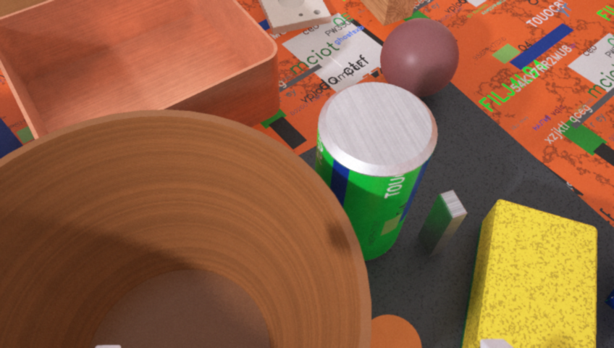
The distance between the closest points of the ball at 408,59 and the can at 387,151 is 0.089 meters.
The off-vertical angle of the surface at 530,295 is 90°.
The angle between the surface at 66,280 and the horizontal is 67°.
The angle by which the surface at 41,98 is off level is 0°.
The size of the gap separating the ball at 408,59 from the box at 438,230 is 0.117 meters.
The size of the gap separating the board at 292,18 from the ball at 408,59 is 0.082 meters.
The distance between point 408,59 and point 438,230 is 0.145 meters.
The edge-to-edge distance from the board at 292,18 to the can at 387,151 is 0.188 meters.
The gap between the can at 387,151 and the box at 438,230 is 0.015 meters.
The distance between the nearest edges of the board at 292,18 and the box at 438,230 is 0.246 meters.
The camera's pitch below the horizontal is 57°.
